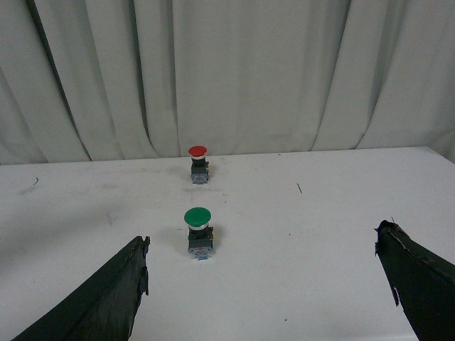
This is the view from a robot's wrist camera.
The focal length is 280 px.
Is the green button at (197, 217) wider than a width of 2 cm?
yes
On the screen, to get to the red button at (197, 150), which vertical direction does the green button at (197, 217) need to take?
up
